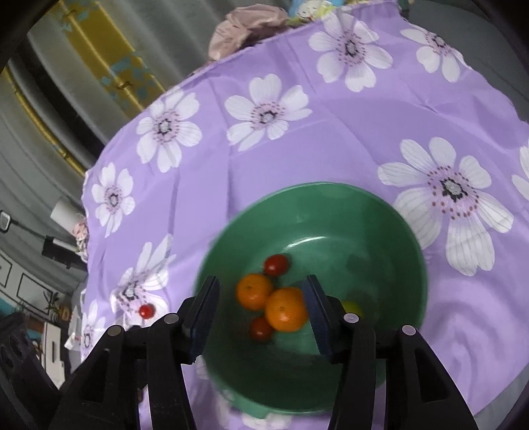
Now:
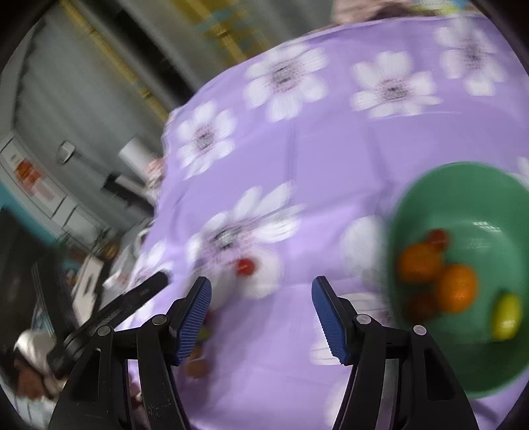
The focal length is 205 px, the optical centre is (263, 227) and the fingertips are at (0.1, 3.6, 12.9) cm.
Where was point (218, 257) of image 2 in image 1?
[129, 307]
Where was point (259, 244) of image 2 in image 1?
[150, 293]
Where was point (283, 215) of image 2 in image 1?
[162, 266]
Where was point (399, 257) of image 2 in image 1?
[235, 288]
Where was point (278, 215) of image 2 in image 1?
[160, 266]
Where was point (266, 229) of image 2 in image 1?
[151, 280]
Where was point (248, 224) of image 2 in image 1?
[143, 276]
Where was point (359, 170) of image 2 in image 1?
[216, 212]
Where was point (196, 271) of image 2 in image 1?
[117, 320]
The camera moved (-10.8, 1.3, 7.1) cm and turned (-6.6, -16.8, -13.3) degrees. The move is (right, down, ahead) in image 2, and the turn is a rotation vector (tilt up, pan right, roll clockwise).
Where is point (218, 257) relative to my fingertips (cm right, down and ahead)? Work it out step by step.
Match in image 1: (129, 307)
Lens distortion: too large to triangulate
Depth by eye ≈ 32.1 cm
Right of the camera ≈ -7.4 cm
Down from the camera ≈ 4.8 cm
From the fingertips = (right, down, depth) - fingertips = (-7.4, 4.8, 32.1) - (0.1, 3.6, 12.9) = (-7.5, 1.2, 19.2) cm
Between the fingers? no
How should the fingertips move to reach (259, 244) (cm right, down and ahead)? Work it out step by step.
Match in image 1: (150, 293)
Lens distortion: too large to triangulate
Depth by eye ≈ 28.4 cm
Right of the camera ≈ -0.7 cm
Down from the camera ≈ 2.5 cm
From the fingertips = (right, down, depth) - fingertips = (-0.7, 2.5, 28.4) - (0.1, 3.6, 12.9) = (-0.8, -1.1, 15.5) cm
Between the fingers? no
